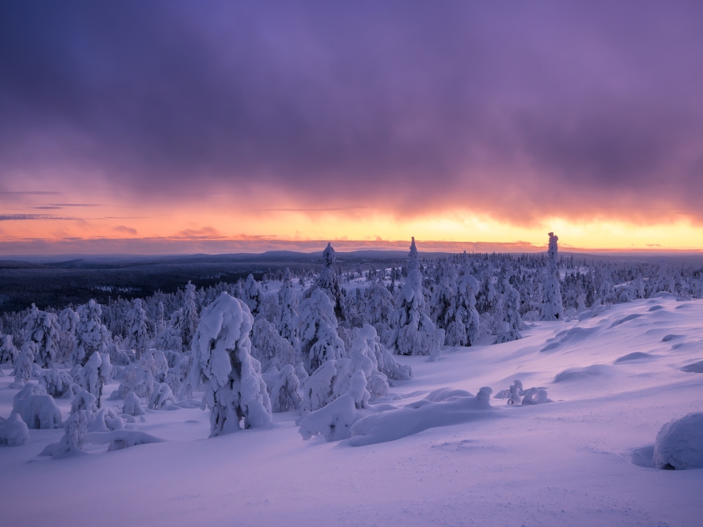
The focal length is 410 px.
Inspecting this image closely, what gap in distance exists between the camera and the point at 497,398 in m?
10.1

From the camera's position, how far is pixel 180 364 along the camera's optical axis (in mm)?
26971

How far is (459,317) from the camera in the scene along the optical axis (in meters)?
37.3

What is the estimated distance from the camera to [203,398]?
1260cm

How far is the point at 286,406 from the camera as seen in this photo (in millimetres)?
16801

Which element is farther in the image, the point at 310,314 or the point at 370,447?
the point at 310,314

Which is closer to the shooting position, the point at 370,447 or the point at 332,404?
the point at 370,447

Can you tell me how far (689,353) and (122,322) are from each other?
3528 inches

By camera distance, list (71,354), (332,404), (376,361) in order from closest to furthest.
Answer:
(332,404)
(376,361)
(71,354)

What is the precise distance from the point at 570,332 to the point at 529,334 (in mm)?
14940

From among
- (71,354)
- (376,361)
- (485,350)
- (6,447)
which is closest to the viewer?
(6,447)

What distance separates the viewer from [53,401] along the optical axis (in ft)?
50.2

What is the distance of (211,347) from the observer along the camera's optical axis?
12471 millimetres

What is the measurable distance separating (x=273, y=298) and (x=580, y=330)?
35.2m

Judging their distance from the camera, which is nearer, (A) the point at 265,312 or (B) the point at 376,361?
(B) the point at 376,361

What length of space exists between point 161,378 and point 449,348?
22.8 metres

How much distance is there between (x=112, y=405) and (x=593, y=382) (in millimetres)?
23299

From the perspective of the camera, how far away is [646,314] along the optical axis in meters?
19.7

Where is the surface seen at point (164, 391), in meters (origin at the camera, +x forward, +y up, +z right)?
(21.28, -6.52, -9.45)

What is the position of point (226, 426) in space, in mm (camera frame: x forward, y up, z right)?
(12412, -4879, -3712)

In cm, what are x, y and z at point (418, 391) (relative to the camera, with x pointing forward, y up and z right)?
(1852, -586, 312)

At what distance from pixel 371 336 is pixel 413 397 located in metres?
6.13

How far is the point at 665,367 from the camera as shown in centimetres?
931
